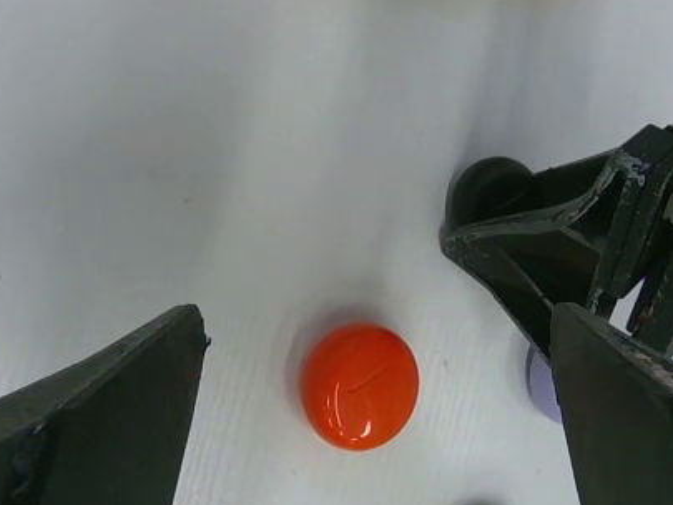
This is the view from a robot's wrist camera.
Tell me if the surface at (567, 132) is nearer to the camera than 21 cm. Answer: no
The surface at (512, 160) is how far from the camera? Answer: 28.8 cm
closer one? the surface at (642, 93) / the surface at (273, 90) Answer: the surface at (273, 90)
Of the two, the surface at (7, 474) and the surface at (622, 502), which is closest to the camera? Answer: the surface at (7, 474)
What's the z-distance of the surface at (585, 25) from the camera? Answer: 32.7 cm
